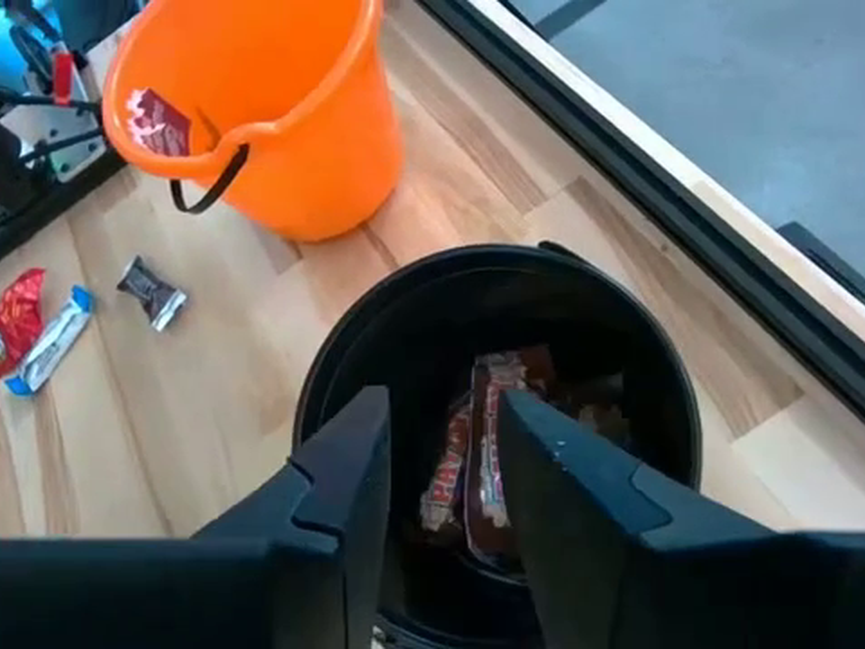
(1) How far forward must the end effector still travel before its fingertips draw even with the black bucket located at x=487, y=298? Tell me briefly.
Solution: Looks like 15.0 cm.
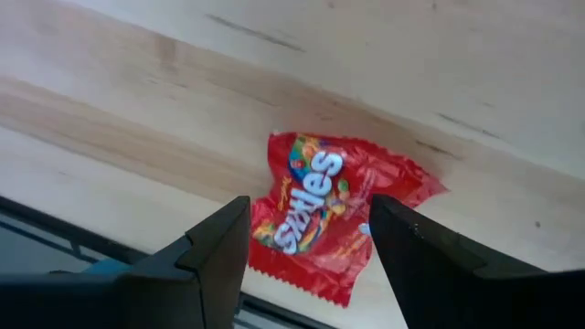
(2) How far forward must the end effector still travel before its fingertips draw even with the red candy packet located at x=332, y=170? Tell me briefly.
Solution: Looks like 0.9 cm.
